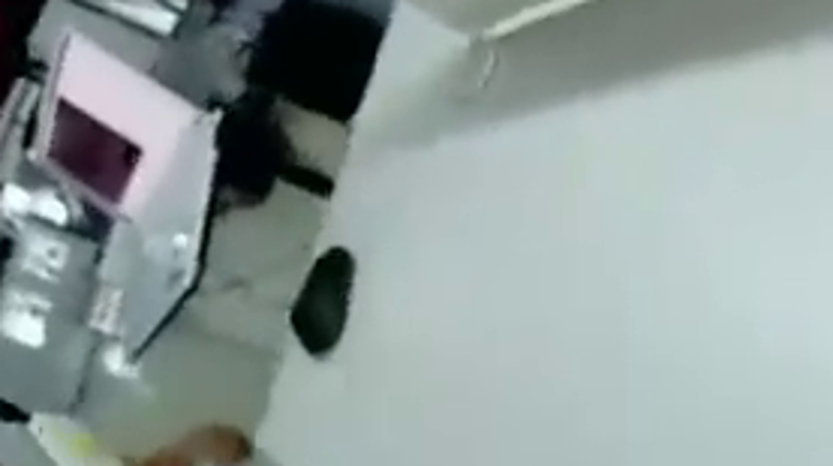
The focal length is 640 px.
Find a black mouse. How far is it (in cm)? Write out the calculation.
Pixel: (317, 317)
Opposite edges: (304, 346), (349, 254)
Size in pixels = sqrt((349 - 304)^2 + (346 - 254)^2) = 102 px
True size: about 9.0 cm
Distance from the camera = focal length * true size / size in pixels = 640 * 9.0 / 102 = 56.5 cm
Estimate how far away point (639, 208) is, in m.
0.296
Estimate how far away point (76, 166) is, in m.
0.976
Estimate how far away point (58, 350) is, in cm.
520.5
